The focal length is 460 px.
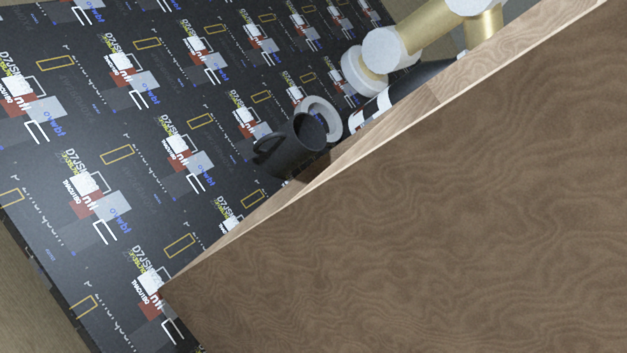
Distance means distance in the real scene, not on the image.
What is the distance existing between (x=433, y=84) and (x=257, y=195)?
33.8cm

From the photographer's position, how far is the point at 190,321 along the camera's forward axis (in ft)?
1.961

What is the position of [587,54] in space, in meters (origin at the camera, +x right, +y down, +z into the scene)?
(0.137, -0.061, 0.227)

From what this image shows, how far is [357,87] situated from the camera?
1.079 metres

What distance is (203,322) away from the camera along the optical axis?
22.85 inches

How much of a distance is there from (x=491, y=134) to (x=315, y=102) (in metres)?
0.690

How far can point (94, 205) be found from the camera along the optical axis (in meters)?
0.603

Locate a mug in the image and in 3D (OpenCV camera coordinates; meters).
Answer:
[288,146], at (-0.041, -0.049, 0.752)

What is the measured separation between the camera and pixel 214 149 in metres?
0.762

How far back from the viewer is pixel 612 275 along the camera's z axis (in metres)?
0.271

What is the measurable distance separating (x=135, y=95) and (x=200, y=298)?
0.346 meters

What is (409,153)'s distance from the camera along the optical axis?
1.007 ft

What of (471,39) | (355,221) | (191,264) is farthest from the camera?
(471,39)

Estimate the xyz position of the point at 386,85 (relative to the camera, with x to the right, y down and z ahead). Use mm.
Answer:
(180, -223, 1119)

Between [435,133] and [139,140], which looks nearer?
[435,133]

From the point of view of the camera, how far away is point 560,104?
0.800ft

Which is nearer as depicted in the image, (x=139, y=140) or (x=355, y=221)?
(x=355, y=221)

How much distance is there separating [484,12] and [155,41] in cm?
62.3
